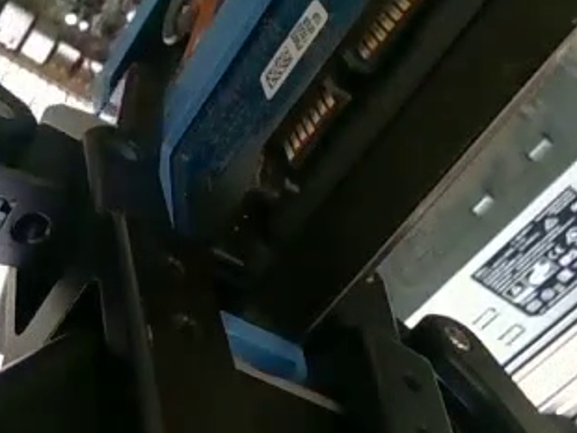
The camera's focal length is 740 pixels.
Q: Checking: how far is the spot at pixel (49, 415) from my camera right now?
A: 7.1 cm
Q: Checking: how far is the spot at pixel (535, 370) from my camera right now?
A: 42.1 cm
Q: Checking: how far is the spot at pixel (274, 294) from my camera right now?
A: 10.8 cm
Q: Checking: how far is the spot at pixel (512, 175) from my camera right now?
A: 38.2 cm
